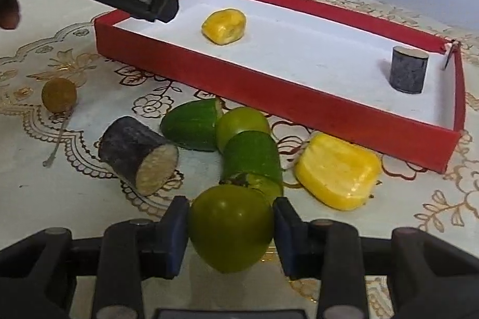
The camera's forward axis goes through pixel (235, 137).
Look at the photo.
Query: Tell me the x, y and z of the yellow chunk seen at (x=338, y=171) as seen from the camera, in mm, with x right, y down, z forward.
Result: (61, 34, 211)
